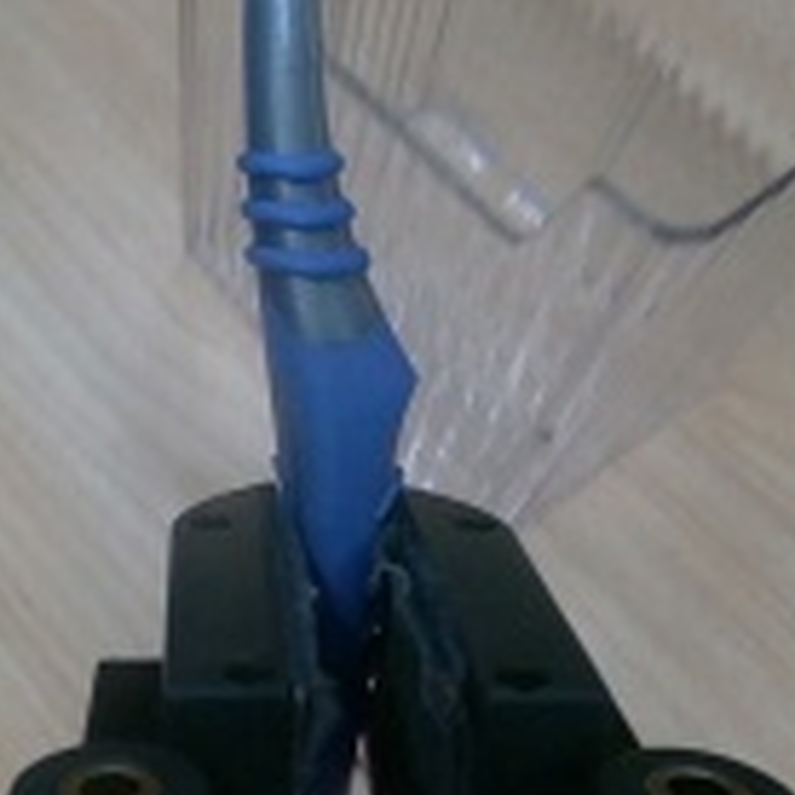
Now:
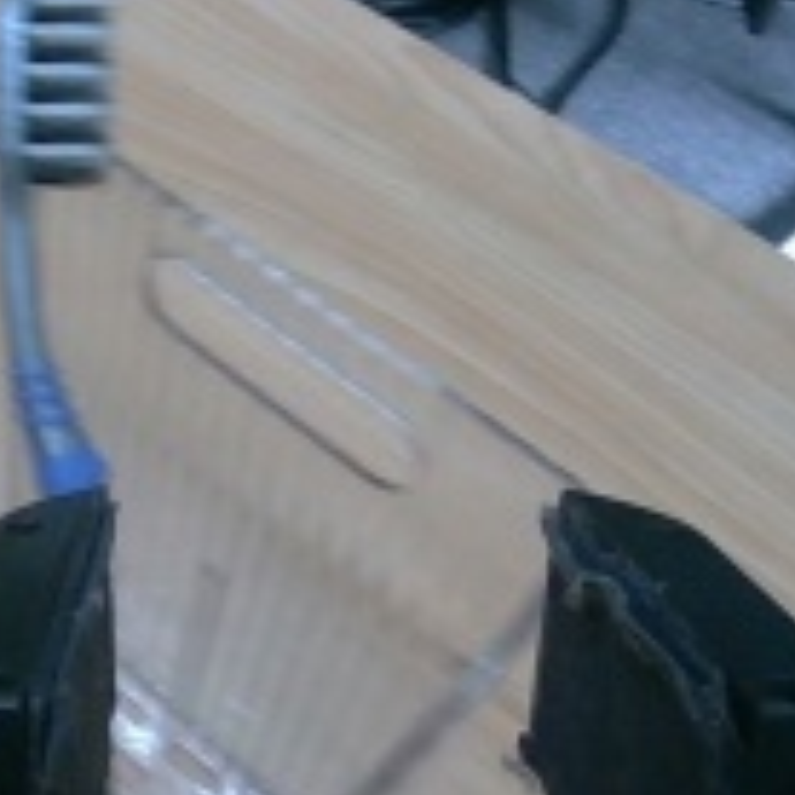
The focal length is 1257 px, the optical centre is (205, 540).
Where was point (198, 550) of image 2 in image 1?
[639, 41]
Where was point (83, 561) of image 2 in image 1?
on the gripper
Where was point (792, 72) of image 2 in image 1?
out of view
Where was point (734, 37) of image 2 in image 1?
out of view
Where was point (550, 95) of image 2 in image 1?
out of view
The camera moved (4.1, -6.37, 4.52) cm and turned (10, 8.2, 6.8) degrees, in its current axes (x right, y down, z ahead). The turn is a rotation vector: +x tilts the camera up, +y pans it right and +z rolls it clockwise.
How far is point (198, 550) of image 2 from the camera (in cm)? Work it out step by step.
In image 1: (639, 41)
Lens distortion: small
Corrected for the turn = (639, 41) rotated by (-10, -8.2, -6.8) degrees = (385, 260)
Shift in y = 260 − 550 = -290 px
Pixels from centre = 260 − 540 = -280 px
Depth = (focal length × move down − pixels from centre × move ahead) ÷ shift = (1257 × (-6.37) − (-280) × 4.52) ÷ (-290) = (-8007.09 − (-1265.6)) ÷ (-290) = -6741.49 ÷ (-290) = 23.2 cm
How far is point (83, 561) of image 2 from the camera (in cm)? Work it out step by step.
In image 1: it moves with the camera, so can't triangulate
Estimated depth ≈ 9.1 cm
